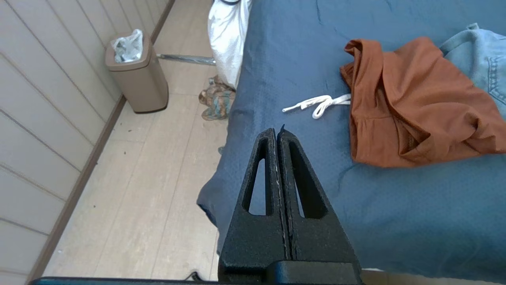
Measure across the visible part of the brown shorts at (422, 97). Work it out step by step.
Real span ≈ 25.1 cm
Edges: (350, 107), (483, 90)
Span in the image = √((483 − 350)² + (107 − 90)²) = 134 px
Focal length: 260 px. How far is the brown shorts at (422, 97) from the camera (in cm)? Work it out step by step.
Depth = focal length × real span / span in the image = 260 × 25.1 / 134 = 48.7 cm
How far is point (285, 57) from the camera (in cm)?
60.9
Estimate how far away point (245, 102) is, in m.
0.579
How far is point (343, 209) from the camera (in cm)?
45.3
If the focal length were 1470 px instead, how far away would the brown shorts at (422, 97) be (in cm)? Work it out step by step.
Depth = focal length × real span / span in the image = 1470 × 25.1 / 134 = 275.4 cm
